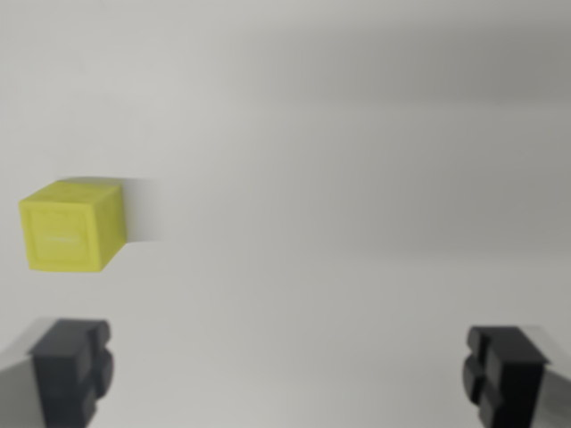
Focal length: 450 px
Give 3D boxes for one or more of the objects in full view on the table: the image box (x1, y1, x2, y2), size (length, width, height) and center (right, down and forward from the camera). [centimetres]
1. yellow cube: [20, 181, 127, 272], [5.9, 5.7, 5.4], [-16.3, 0.7, 36.0] cm

